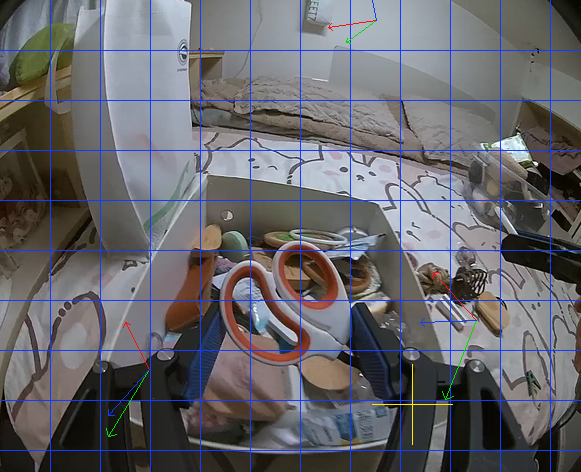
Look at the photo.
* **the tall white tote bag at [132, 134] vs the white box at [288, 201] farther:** The white box.
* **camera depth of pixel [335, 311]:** 110 millimeters.
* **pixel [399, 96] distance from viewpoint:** 1049 millimeters.
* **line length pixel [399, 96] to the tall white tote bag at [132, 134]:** 1306 millimeters.
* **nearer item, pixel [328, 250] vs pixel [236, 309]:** Pixel [236, 309].
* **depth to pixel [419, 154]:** 859 millimeters.
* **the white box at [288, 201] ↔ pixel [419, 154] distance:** 802 millimeters.
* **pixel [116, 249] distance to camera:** 296 millimeters.
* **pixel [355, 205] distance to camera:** 351 millimeters.
